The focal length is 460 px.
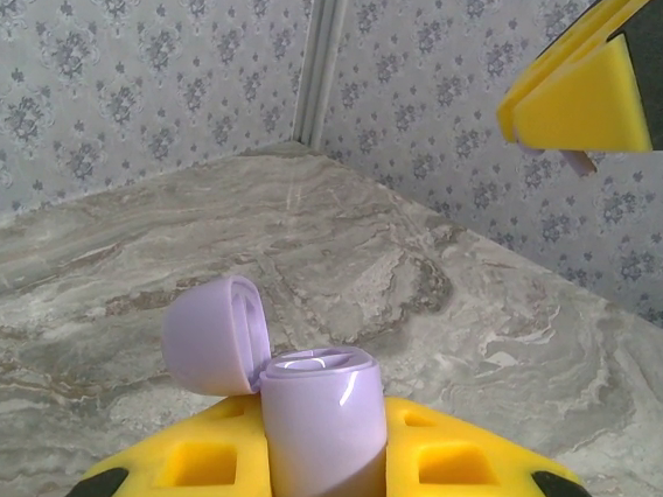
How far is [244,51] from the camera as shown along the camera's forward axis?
70.1cm

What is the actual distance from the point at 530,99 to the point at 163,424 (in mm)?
327

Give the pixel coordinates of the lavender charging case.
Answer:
(322, 432)

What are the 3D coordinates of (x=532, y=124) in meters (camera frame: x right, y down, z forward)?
(0.067, -0.042, 0.155)

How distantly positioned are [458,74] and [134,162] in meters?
0.495

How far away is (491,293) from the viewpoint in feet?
1.880

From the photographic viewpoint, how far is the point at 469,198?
757 millimetres

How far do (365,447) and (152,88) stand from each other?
63.8cm

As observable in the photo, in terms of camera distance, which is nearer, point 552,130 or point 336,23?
point 552,130

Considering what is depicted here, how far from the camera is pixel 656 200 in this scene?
0.602 metres

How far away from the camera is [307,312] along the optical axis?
1.565 feet

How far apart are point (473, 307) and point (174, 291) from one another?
337 millimetres

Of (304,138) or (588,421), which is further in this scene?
(304,138)

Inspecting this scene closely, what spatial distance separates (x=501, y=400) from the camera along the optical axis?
1.414 ft

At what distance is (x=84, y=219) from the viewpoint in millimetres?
530

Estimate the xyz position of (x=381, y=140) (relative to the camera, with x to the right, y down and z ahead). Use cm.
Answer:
(8.8, -19.2, 81.9)

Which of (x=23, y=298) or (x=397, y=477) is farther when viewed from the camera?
(x=23, y=298)

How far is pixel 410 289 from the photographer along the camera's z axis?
0.546m
